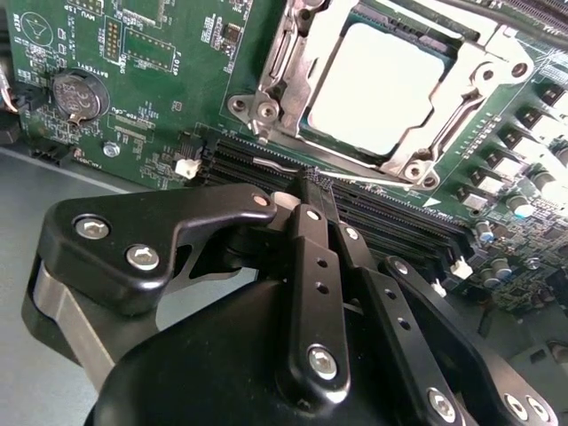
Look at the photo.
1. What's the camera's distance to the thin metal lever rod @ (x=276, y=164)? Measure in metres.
The depth is 0.164 m.
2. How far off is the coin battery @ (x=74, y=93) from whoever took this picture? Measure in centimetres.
Looks like 14.8 cm.
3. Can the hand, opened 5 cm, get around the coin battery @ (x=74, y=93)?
Yes
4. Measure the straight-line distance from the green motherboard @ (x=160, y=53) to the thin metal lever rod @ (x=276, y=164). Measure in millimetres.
Approximately 67 mm.
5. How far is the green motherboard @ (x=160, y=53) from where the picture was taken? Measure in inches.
5.5 in from the camera.
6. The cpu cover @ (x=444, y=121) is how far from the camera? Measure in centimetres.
Somewhere near 13.9 cm.
